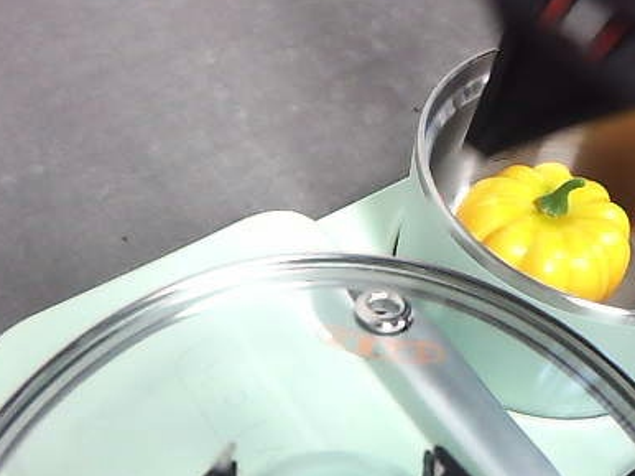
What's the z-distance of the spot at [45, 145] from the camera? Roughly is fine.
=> About 50 cm.
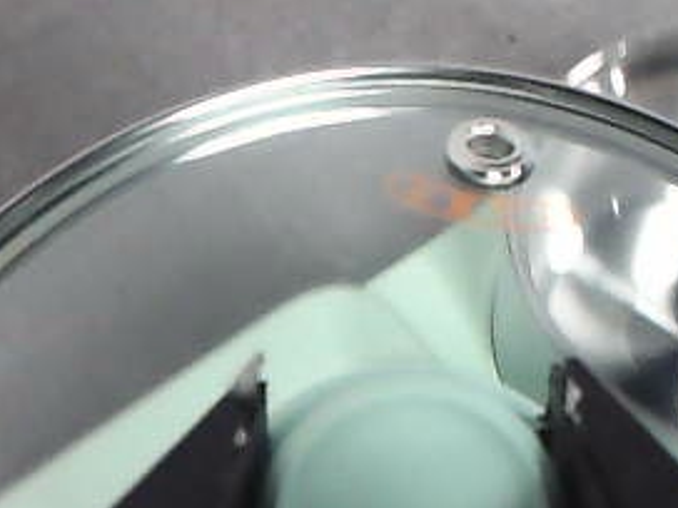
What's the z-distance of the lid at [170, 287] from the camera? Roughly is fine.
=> About 17 cm.
